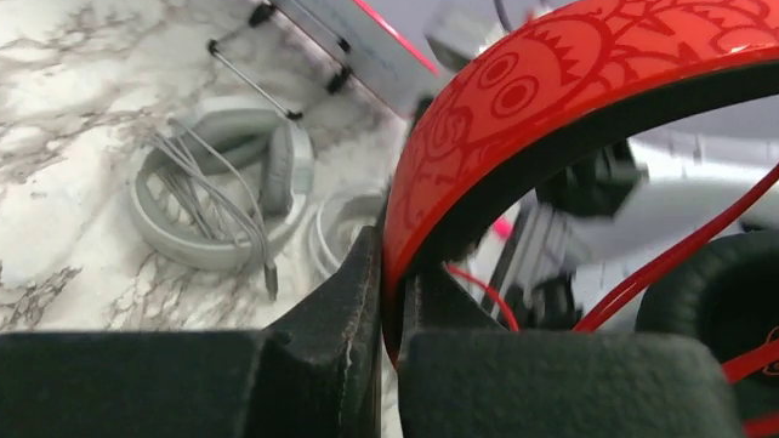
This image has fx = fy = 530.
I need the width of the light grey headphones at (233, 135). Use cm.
17.0 cm.
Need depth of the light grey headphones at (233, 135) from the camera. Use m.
0.565 m.
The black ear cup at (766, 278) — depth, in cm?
18.2 cm.
